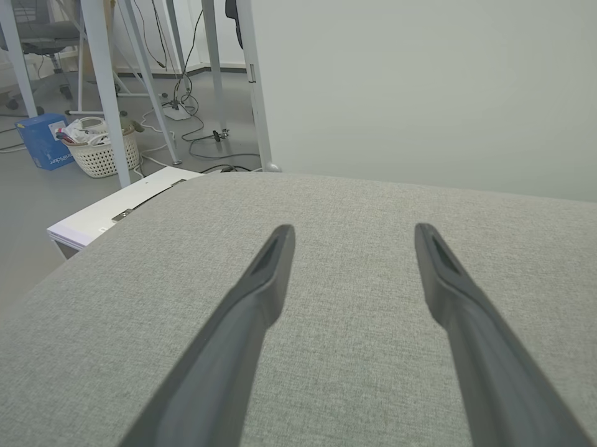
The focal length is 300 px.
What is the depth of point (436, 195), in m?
0.365
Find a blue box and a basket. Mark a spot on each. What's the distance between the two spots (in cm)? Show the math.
Blue box: pixel (43, 139), depth ≈ 116.0 cm
Basket: pixel (100, 149), depth ≈ 109.7 cm
Offset in the image plane ≈ 30.6 cm
Depth offset = 116.0 − 109.7 = 6.3 cm
Total distance = √(offset in the image plane² + depth offset²) = √(30.6² + 6.3²) = 31.2 cm
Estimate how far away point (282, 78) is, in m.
0.580
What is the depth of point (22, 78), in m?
1.159
